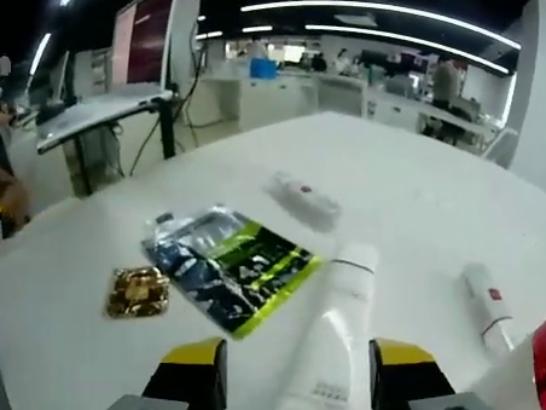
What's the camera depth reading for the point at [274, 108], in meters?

2.5

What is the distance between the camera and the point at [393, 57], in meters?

4.0

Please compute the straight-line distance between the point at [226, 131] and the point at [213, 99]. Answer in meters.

0.6

